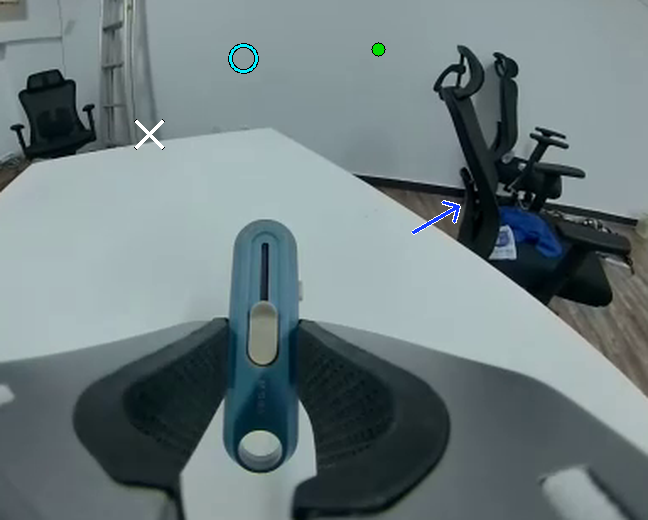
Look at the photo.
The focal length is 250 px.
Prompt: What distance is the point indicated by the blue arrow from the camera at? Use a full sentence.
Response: The distance from the camera to the point indicated by the blue arrow comes out to 9.18 m.

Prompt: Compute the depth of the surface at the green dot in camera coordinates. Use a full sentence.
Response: Seen from the camera, the surface at the green dot lies at a depth of 7.10 m.

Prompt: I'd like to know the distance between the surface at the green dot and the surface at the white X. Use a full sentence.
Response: The vector from the surface at the green dot to the surface at the white X has a length of 10.17 m.

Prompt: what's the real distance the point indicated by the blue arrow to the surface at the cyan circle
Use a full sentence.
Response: Taking depth into account, the point indicated by the blue arrow and the surface at the cyan circle are 9.33 m apart.

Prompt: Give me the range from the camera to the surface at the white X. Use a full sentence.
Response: The surface at the white X has a depth from the camera of 9.09 m.

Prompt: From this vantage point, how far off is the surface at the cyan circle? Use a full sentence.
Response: The picture puts the surface at the cyan circle at a depth of 7.30 m.

